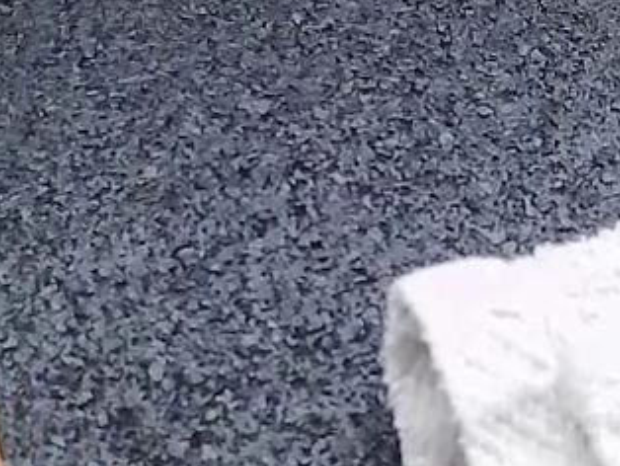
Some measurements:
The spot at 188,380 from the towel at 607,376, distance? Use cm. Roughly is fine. 6
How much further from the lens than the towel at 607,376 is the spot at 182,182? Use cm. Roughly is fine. 5
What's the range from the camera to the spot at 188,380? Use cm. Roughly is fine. 15
